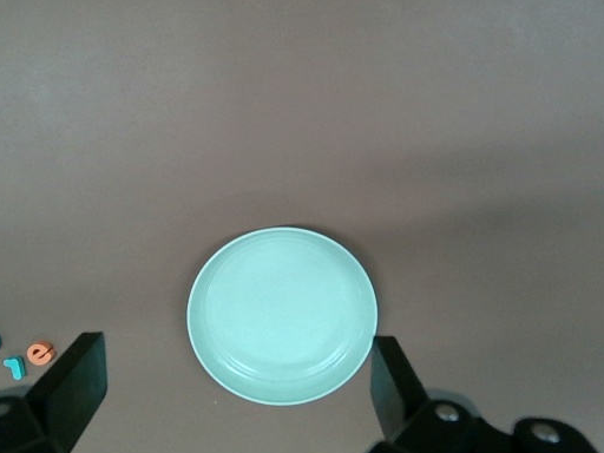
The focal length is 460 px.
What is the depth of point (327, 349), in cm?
49.9
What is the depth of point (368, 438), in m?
0.52
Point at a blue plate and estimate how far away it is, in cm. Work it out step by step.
Location: (282, 314)
Edges: (188, 316), (376, 316)
Size in the image = 376 - 188 = 188 px
Actual size ≈ 19.7 cm
Depth = focal length × actual size / size in the image = 460 × 19.7 / 188 = 48.2 cm
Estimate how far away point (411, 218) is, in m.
0.48
